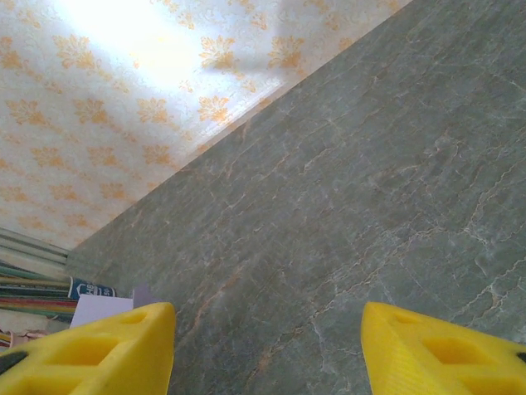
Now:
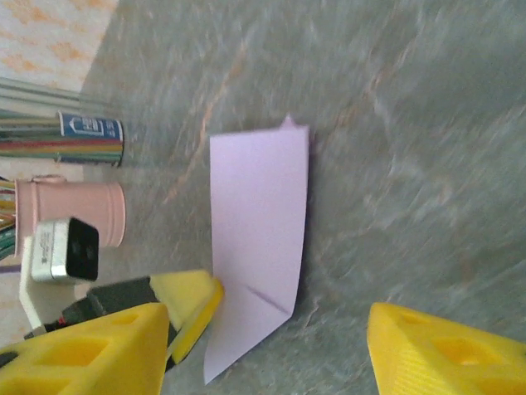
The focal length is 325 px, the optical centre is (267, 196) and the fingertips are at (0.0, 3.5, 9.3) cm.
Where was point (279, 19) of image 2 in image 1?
[264, 263]
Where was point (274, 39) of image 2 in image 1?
[259, 273]
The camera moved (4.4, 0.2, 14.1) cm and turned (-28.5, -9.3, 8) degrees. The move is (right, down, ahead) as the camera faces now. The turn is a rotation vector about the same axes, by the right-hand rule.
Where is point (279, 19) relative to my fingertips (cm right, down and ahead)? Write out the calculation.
In image 1: (264, 263)
Lens distortion: small
Corrected for the turn = (264, 263) rotated by (28.5, 9.3, -8) degrees = (317, 93)
Disparity in y = 93 - 19 = 74 px
Pixels from centre = 93 - 196 = -103 px
Depth = (focal length * move down - pixels from centre * move ahead) / disparity = (325 * 0.2 - (-103) * 14.1) / 74 = (65 - (-1452.3)) / 74 = 1517.3 / 74 = 20.5 cm
Right of the camera = (x - centre x) * depth / focal length = (279 - 267) * 20.5 / 325 = 0.8 cm
Down from the camera = (y - centre y) * depth / focal length = (19 - 196) * 20.5 / 325 = -11.2 cm
From the fingertips = (right, down, depth) - fingertips = (0.8, -11.2, 20.5) - (0.0, 3.5, 9.3) = (0.8, -14.7, 11.2) cm
Between the fingers? no
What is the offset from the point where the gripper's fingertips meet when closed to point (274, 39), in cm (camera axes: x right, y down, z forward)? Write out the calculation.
In image 1: (259, 273)
Lens distortion: small
Corrected for the turn = (259, 273) rotated by (28.5, 9.3, -8) degrees = (313, 104)
Disparity in y = 104 - 39 = 65 px
Pixels from centre = 104 - 196 = -92 px
Depth = (focal length * move down - pixels from centre * move ahead) / disparity = (325 * 0.2 - (-92) * 14.1) / 65 = (65 - (-1297.2)) / 65 = 1362.2 / 65 = 21.0 cm
Right of the camera = (x - centre x) * depth / focal length = (274 - 267) * 21.0 / 325 = 0.5 cm
Down from the camera = (y - centre y) * depth / focal length = (39 - 196) * 21.0 / 325 = -10.1 cm
From the fingertips = (right, down, depth) - fingertips = (0.5, -10.1, 21.0) - (0.0, 3.5, 9.3) = (0.5, -13.6, 11.7) cm
Between the fingers? no
